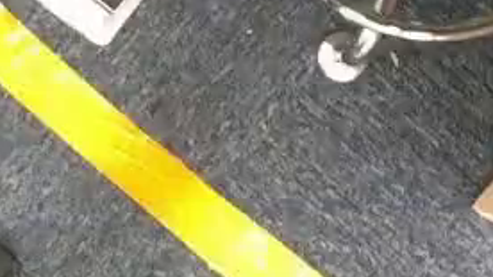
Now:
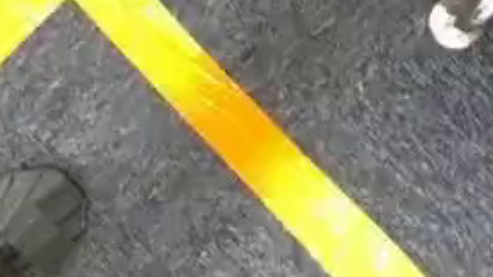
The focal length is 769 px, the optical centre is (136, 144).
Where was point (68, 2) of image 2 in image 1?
out of view
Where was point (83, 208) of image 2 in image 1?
[14, 270]
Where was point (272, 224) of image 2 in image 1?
[197, 264]
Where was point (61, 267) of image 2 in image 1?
out of view
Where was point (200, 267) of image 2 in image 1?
out of view
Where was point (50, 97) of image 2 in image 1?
out of view
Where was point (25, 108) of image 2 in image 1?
out of view
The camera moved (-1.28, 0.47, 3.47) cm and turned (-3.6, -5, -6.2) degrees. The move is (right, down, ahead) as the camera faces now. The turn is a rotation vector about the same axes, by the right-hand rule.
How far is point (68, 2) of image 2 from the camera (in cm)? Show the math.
Match in image 1: out of view, so can't triangulate
Depth ≈ 76.1 cm
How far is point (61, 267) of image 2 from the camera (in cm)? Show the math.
Match in image 1: out of view, so can't triangulate
Depth ≈ 80.1 cm
